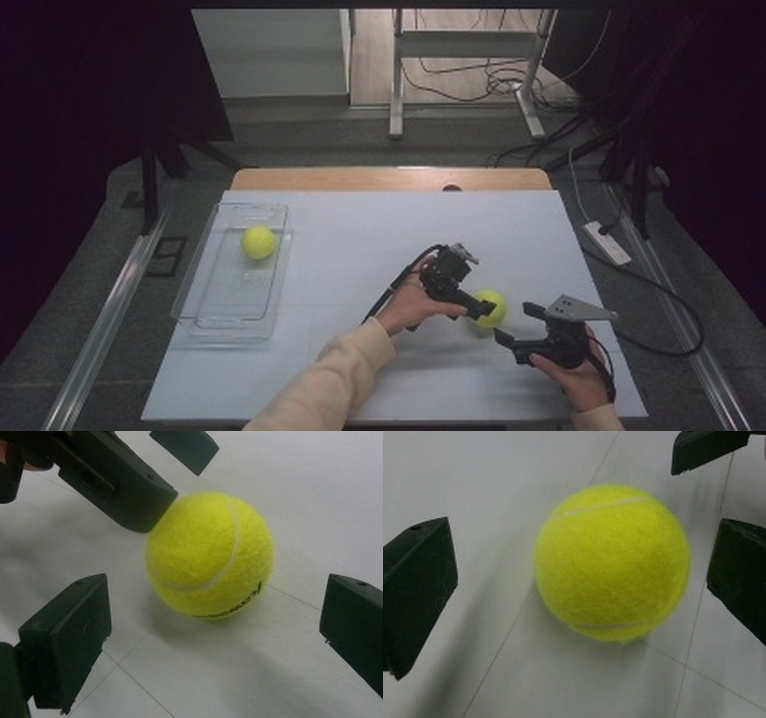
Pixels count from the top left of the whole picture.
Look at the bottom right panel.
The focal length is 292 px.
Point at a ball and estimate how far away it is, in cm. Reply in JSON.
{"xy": [612, 561], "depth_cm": 9.9}
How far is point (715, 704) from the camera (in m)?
0.154
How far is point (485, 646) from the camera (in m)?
0.133
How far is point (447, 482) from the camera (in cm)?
16.2
